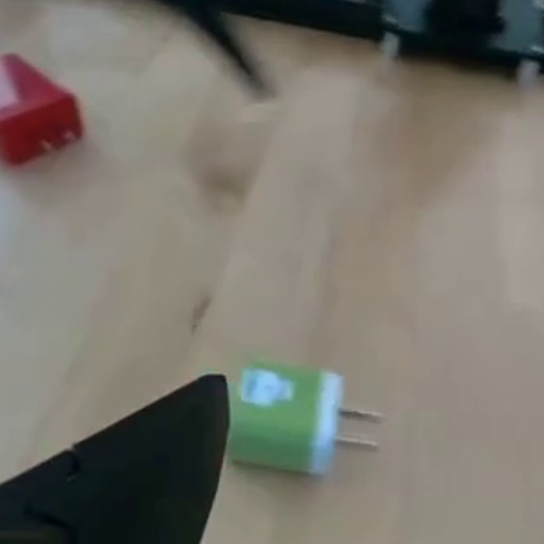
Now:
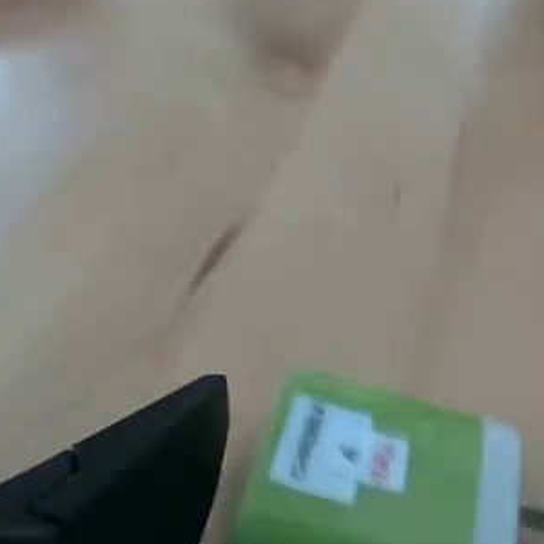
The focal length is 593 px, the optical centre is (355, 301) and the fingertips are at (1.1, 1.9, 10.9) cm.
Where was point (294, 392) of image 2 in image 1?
[245, 366]
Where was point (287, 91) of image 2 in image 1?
[226, 209]
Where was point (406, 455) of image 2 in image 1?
[293, 387]
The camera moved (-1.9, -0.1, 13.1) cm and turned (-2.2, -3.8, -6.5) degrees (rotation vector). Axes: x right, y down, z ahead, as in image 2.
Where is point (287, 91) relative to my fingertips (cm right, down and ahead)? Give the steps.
In image 1: (226, 209)
Lens distortion: small
Corrected for the turn = (226, 209) rotated by (2.2, 3.8, 6.5) degrees = (278, 175)
Shift in y = 175 − 91 = 84 px
Pixels from centre = 175 − 301 = -126 px
Depth = (focal length × move down − pixels from centre × move ahead) ÷ shift = (593 × (-0.1) − (-126) × 13.1) ÷ 84 = (-59.3 − (-1650.6)) ÷ 84 = 1591.3 ÷ 84 = 18.9 cm
Right of the camera = (x − centre x) × depth ÷ focal length = (287 − 355) × 18.9 ÷ 593 = -2.2 cm
Down from the camera = (y − centre y) × depth ÷ focal length = (91 − 301) × 18.9 ÷ 593 = -6.7 cm
Offset = (right, down, depth) − fingertips = (-2.2, -6.7, 18.9) − (1.1, 1.9, 10.9) = (-3.3, -8.6, 8.0) cm
Between the fingers? no
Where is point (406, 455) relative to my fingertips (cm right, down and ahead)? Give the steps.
In image 1: (293, 387)
Lens distortion: small
Corrected for the turn = (293, 387) rotated by (2.2, 3.8, 6.5) degrees = (325, 358)
Shift in y = 358 − 455 = -97 px
Pixels from centre = 358 − 301 = 57 px
Depth = (focal length × move down − pixels from centre × move ahead) ÷ shift = (593 × (-0.1) − 57 × 13.1) ÷ (-97) = (-59.3 − 746.7) ÷ (-97) = -806 ÷ (-97) = 8.3 cm
Right of the camera = (x − centre x) × depth ÷ focal length = (406 − 355) × 8.3 ÷ 593 = 0.7 cm
Down from the camera = (y − centre y) × depth ÷ focal length = (455 − 301) × 8.3 ÷ 593 = 2.2 cm
Offset = (right, down, depth) − fingertips = (0.7, 2.2, 8.3) − (1.1, 1.9, 10.9) = (-0.4, 0.3, -2.6) cm
Between the fingers? maybe
